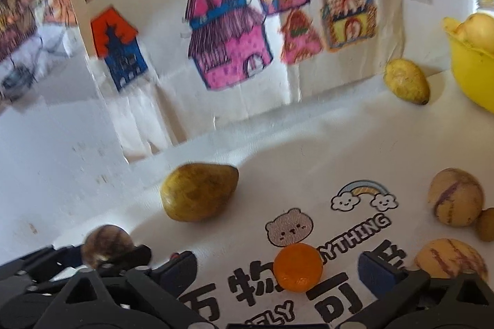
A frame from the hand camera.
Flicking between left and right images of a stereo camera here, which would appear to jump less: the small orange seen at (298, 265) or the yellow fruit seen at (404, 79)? the yellow fruit
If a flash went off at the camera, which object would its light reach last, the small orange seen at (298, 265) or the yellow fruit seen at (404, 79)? the yellow fruit
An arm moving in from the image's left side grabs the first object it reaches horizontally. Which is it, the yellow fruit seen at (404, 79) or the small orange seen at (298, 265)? the small orange
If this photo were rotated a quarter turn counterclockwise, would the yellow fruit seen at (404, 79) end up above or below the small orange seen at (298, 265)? above
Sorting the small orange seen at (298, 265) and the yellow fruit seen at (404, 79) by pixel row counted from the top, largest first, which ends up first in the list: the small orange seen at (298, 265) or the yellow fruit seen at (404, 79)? the small orange
